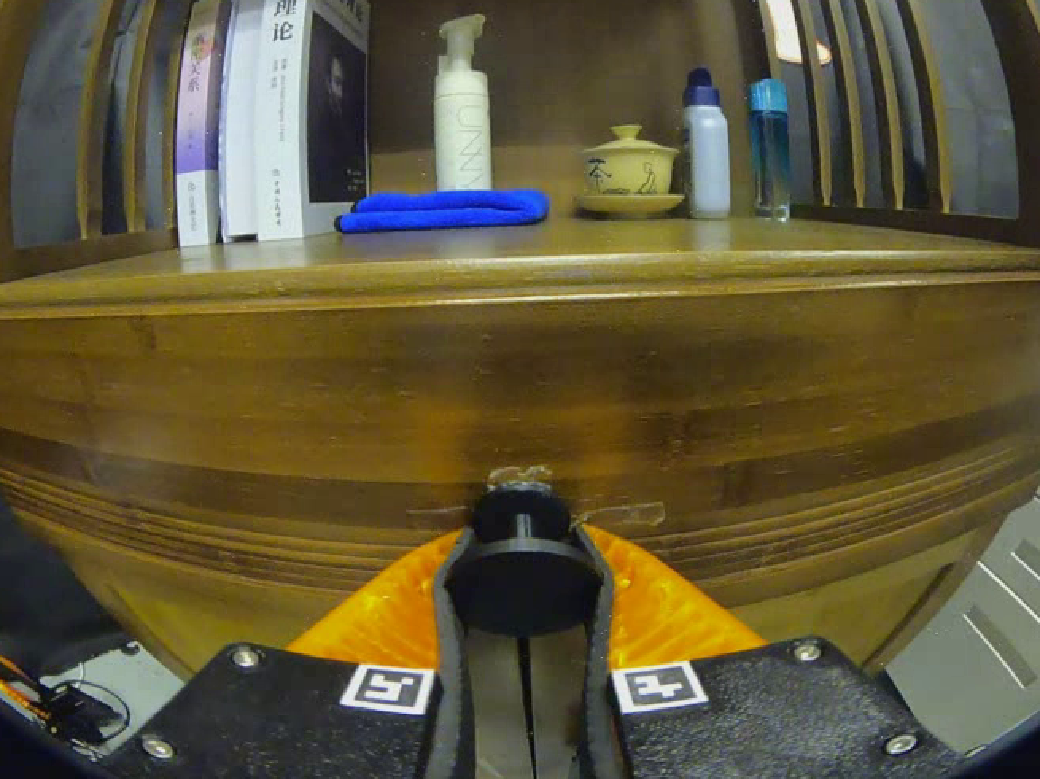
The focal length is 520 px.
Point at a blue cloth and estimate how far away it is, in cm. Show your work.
Position in the image: (444, 210)
Opposite edges: (345, 214), (547, 205)
Span in the image = √((547 - 345)² + (214 - 205)²) = 202 px
Physical span ≈ 13.7 cm
Depth = focal length × physical span / span in the image = 520 × 13.7 / 202 = 35.3 cm
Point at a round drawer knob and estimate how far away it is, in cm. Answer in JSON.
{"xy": [520, 574], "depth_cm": 10.6}
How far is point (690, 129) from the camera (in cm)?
36.5
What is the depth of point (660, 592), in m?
0.098
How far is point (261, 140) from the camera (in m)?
0.300
